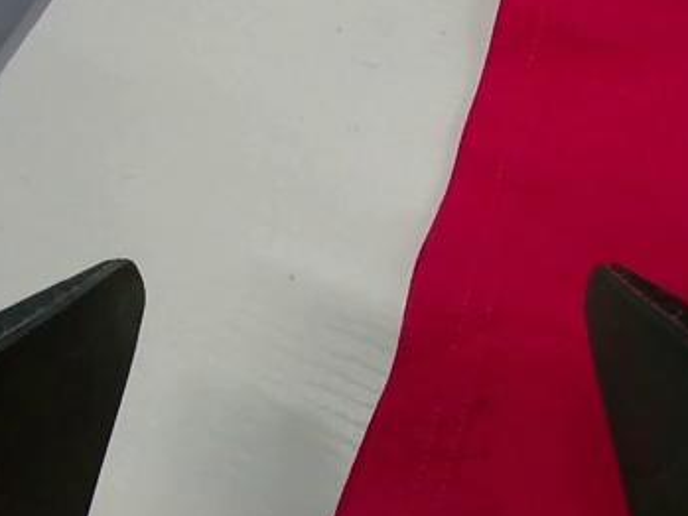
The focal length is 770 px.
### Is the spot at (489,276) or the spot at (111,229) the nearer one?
The spot at (489,276)

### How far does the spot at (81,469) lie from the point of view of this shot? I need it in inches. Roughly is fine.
5 in

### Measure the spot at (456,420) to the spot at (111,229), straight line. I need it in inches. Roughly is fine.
5 in

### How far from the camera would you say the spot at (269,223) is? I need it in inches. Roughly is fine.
9 in

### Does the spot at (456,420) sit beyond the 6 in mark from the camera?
Yep

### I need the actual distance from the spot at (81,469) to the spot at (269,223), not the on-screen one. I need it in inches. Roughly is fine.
5 in

